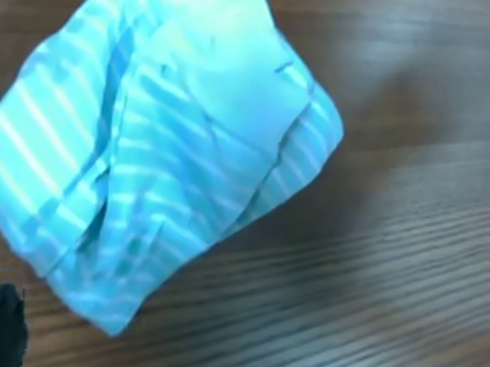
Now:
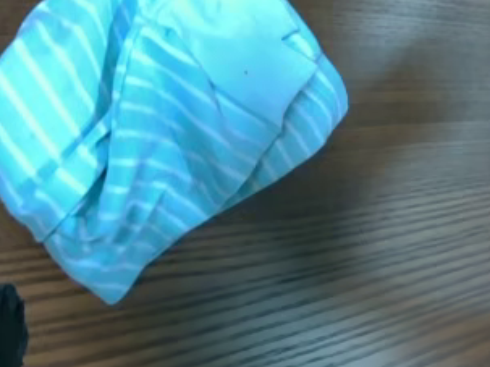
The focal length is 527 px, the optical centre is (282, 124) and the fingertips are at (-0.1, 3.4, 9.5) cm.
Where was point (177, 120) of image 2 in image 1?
[174, 154]
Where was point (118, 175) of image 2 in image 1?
[118, 210]
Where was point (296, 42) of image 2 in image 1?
[290, 74]
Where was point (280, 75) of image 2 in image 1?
[275, 106]
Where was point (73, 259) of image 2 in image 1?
[75, 293]
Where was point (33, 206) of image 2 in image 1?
[35, 243]
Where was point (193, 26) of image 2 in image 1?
[188, 62]
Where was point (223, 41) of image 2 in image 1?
[218, 75]
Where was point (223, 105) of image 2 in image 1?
[219, 138]
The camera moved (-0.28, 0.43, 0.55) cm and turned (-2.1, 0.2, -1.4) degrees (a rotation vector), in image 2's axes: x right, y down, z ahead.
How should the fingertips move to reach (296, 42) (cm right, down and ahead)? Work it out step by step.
Same point in image 1: (290, 74)
Lens distortion: small, but the parallax is too slight for a reliable depth
Estimated depth ≈ 22.2 cm
Right of the camera = (x - centre x) × depth / focal length = (296 - 282) × 22.2 / 527 = 0.6 cm
Down from the camera = (y - centre y) × depth / focal length = (42 - 124) × 22.2 / 527 = -3.5 cm
Offset = (right, down, depth) - fingertips = (0.6, -3.5, 22.2) - (-0.1, 3.4, 9.5) = (0.7, -6.9, 12.7) cm
Between the fingers? no
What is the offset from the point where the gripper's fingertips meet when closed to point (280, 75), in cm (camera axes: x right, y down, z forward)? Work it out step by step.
Same point in image 1: (275, 106)
Lens distortion: small
Without the rotation = (275, 106) rotated by (2.1, -0.2, 1.4) degrees = (274, 86)
Parallax in y = 86 - 75 = 11 px
Pixels from centre = 86 - 124 = -38 px
Depth = (focal length × move down - pixels from centre × move ahead) / parallax = (527 × 0.43 - (-38) × 0.55) / 11 = (226.61 - (-20.9)) / 11 = 247.51 / 11 = 22.5 cm
Right of the camera = (x - centre x) × depth / focal length = (280 - 282) × 22.5 / 527 = -0.1 cm
Down from the camera = (y - centre y) × depth / focal length = (75 - 124) × 22.5 / 527 = -2.1 cm
Offset = (right, down, depth) - fingertips = (-0.1, -2.1, 22.5) - (-0.1, 3.4, 9.5) = (0.0, -5.5, 13.0) cm
Between the fingers? no
